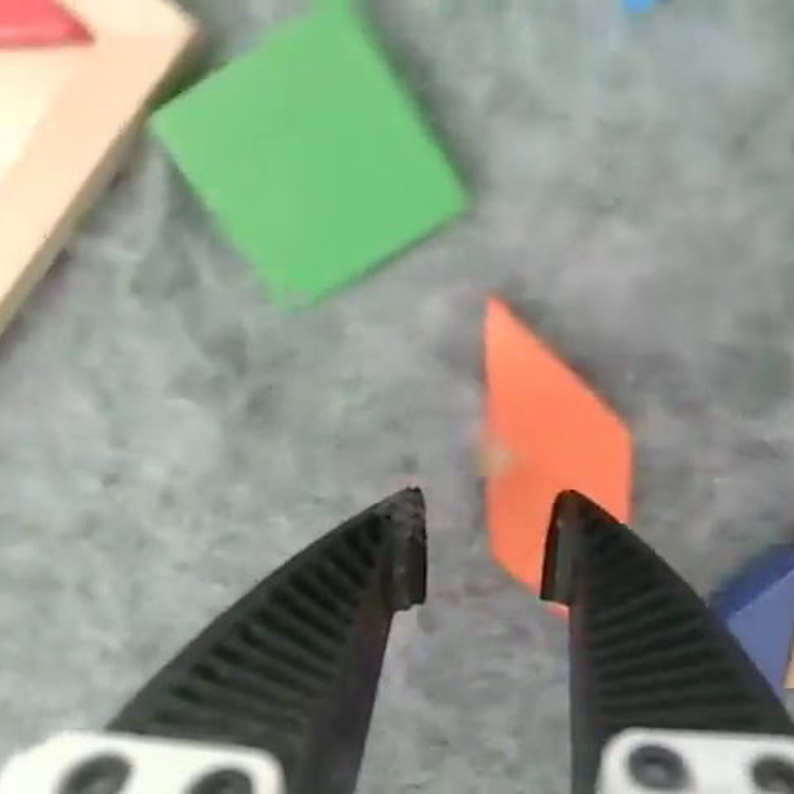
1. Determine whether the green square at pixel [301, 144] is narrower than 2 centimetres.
No.
